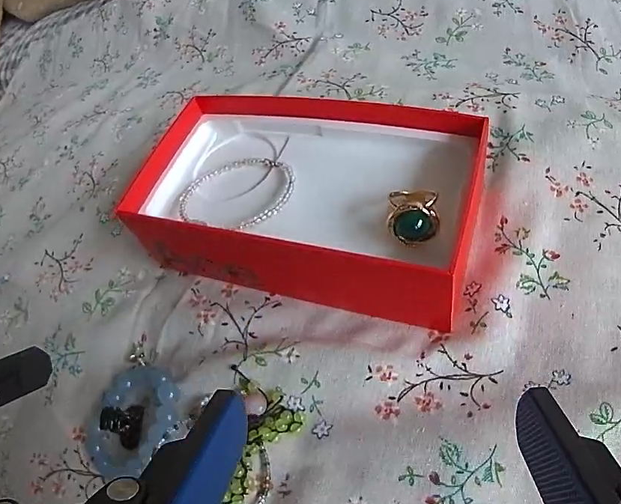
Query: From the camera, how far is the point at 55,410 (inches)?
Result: 9.8
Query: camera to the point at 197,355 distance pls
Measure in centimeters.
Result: 23.6
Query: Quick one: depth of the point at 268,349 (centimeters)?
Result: 22.1
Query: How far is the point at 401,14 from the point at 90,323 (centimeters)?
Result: 36.1
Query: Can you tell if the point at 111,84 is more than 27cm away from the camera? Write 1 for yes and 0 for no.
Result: 1
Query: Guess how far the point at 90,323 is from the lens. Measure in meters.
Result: 0.275
